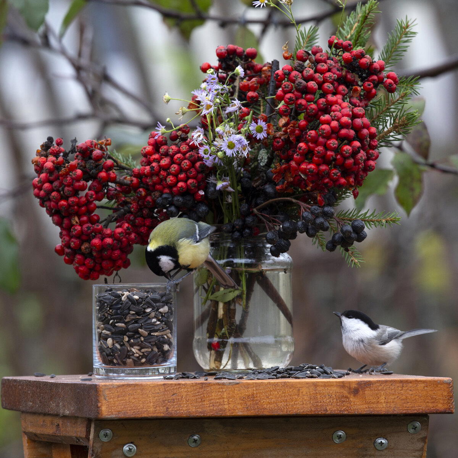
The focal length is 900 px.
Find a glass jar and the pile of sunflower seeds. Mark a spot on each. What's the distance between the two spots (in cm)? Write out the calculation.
Glass jar: pixel (244, 308), depth ~ 101.6 cm
Pile of sunflower seeds: pixel (269, 373), depth ~ 94.8 cm
Gap in the image plane ~ 6.8 cm
Depth gap = 101.6 - 94.8 = 6.8 cm
Distance = sqrt(gap in the image plane**2 + depth gap**2) = sqrt(6.8**2 + 6.8**2) = 9.6 cm
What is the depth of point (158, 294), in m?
0.961
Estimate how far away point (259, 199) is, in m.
1.010
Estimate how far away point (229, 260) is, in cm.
103.1
